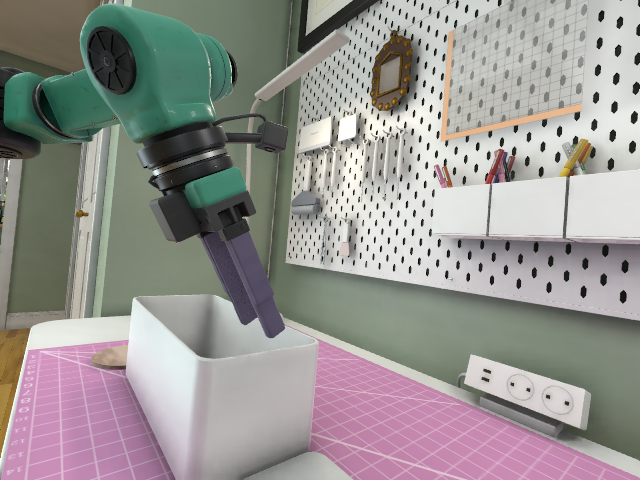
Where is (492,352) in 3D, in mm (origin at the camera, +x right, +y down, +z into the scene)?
(309, 201, 575)

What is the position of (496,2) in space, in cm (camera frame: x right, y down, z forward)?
(32.4, -43.6, 59.0)

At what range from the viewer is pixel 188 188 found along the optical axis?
239 millimetres

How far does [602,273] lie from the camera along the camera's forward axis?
44.7cm

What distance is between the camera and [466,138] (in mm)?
616

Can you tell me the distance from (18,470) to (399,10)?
1.007m

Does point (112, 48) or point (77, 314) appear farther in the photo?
point (77, 314)

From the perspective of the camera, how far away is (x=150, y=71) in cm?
21.3

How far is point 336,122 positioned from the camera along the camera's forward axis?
911 mm

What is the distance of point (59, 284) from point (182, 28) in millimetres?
3583

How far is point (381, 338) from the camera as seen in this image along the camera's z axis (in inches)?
30.19

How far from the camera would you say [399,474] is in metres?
0.329

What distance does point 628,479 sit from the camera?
0.352 m

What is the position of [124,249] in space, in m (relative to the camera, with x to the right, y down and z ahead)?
(-0.537, 0.026, 0.883)

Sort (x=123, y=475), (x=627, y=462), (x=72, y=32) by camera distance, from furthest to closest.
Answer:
(x=72, y=32), (x=627, y=462), (x=123, y=475)

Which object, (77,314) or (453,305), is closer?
(453,305)

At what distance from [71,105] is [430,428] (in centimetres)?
56.9

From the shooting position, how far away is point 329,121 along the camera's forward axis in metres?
0.904

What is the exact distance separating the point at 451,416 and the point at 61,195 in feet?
11.834

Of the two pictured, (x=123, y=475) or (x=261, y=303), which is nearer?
(x=261, y=303)

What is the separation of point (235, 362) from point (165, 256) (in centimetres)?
77.1

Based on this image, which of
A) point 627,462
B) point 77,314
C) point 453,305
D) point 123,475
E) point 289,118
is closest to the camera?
point 123,475

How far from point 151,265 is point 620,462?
3.361 ft
